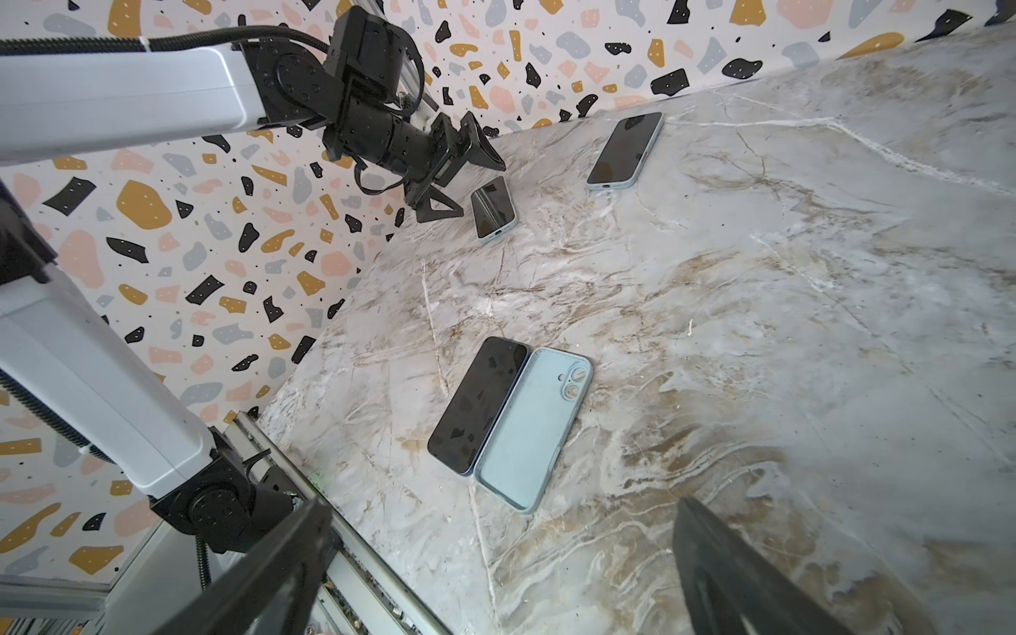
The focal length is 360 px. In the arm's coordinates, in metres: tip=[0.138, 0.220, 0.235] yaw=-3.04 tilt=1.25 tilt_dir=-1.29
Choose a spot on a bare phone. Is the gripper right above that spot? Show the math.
Bare phone: pixel (477, 404)
Going straight down, the gripper lands at: (655, 602)
Offset right in the image ~ -0.140 m
Offset up in the image ~ 0.174 m
Image right, in the arm's axes = (cos(yaw), sin(yaw)) = (cos(-3.04), sin(-3.04)) = (-0.995, -0.101)
Image up, in the arm's axes = (-sin(yaw), cos(yaw)) = (0.101, -0.995)
Move = offset right * image right + offset up * image up = -0.140 * (-0.995, -0.101) + 0.174 * (0.101, -0.995) = (0.157, -0.159) m
Target = tip + move = (0.138, 0.220) + (0.157, -0.159) = (0.295, 0.061) m
Distance to move = sqrt(0.157**2 + (-0.159)**2) = 0.223 m
Lined up (within 0.02 m)? 0.223 >= 0.02, so no
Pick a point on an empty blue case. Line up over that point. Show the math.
Empty blue case: pixel (531, 426)
Going straight down, the gripper lands at: (655, 602)
Offset right in the image ~ -0.080 m
Offset up in the image ~ 0.137 m
Image right, in the arm's axes = (cos(yaw), sin(yaw)) = (cos(-3.04), sin(-3.04)) = (-0.995, -0.101)
Image up, in the arm's axes = (-sin(yaw), cos(yaw)) = (0.101, -0.995)
Move = offset right * image right + offset up * image up = -0.080 * (-0.995, -0.101) + 0.137 * (0.101, -0.995) = (0.093, -0.128) m
Target = tip + move = (0.138, 0.220) + (0.093, -0.128) = (0.231, 0.092) m
Distance to move = sqrt(0.093**2 + (-0.128)**2) = 0.158 m
Lined up before moving (within 0.02 m)? 0.158 >= 0.02, so no
